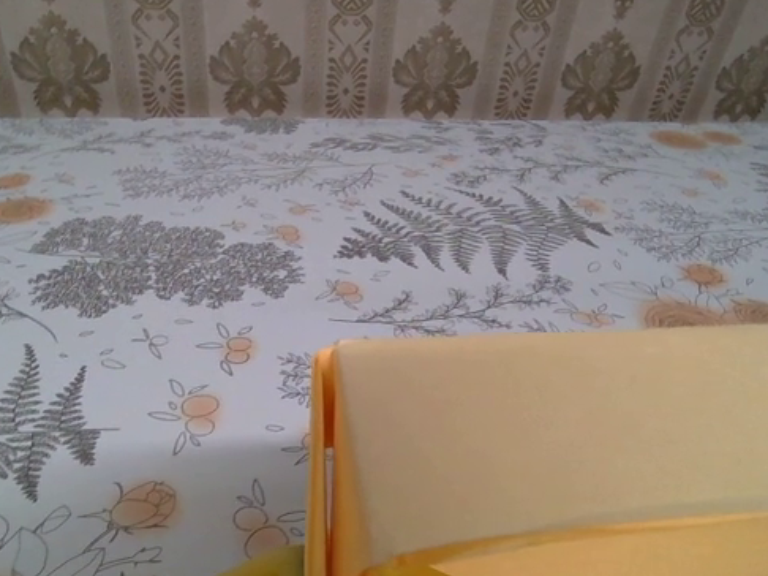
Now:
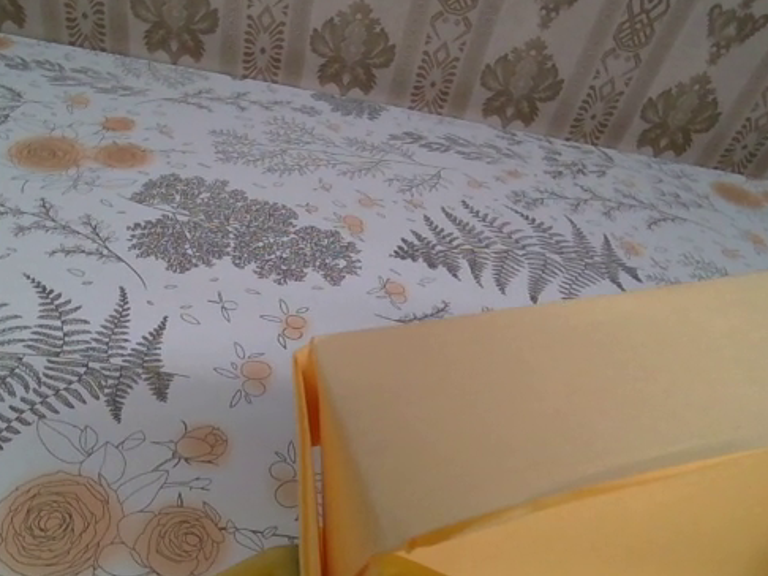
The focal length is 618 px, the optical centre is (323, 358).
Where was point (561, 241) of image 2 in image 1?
[516, 211]
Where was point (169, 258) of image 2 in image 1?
[82, 304]
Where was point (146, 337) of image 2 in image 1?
[61, 394]
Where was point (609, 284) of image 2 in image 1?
[577, 243]
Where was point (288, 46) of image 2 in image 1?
[188, 79]
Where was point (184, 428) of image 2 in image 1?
[119, 490]
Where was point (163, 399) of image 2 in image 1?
[89, 462]
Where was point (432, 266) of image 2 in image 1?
[383, 259]
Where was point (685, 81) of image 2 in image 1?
[597, 41]
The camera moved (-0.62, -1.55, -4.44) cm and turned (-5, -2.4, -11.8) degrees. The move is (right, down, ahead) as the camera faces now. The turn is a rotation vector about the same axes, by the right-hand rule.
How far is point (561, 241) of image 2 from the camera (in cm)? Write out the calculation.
Same point in image 1: (516, 211)
Lens distortion: small
With the camera's turn undone = (516, 211) rotated by (5, 2.4, 11.8) degrees = (582, 198)
Shift in y = 198 - 241 = -43 px
Pixels from centre = 198 - 358 = -160 px
Depth = (focal length × move down - pixels from centre × move ahead) / shift = (618 × (-1.55) - (-160) × (-4.44)) / (-43) = (-957.9 - 710.4) / (-43) = -1668.3 / (-43) = 38.8 cm
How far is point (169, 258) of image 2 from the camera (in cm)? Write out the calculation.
Same point in image 1: (82, 304)
Lens distortion: small
With the camera's turn undone = (82, 304) rotated by (5, 2.4, 11.8) degrees = (129, 205)
Shift in y = 205 - 258 = -53 px
Pixels from centre = 205 - 358 = -153 px
Depth = (focal length × move down - pixels from centre × move ahead) / shift = (618 × (-1.55) - (-153) × (-4.44)) / (-53) = (-957.9 - 679.32) / (-53) = -1637.22 / (-53) = 30.9 cm
